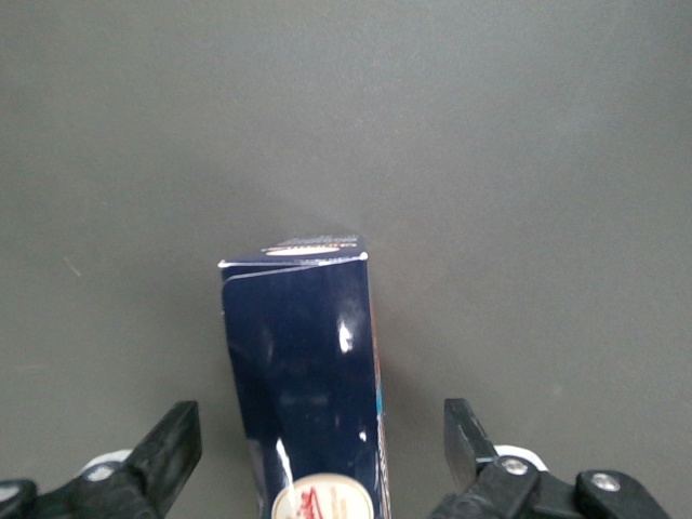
<question>Based on the wrist camera, what up or down move of the end effector aligns it with the box at x=303, y=358 (m)?</question>
<answer>0.033 meters up</answer>
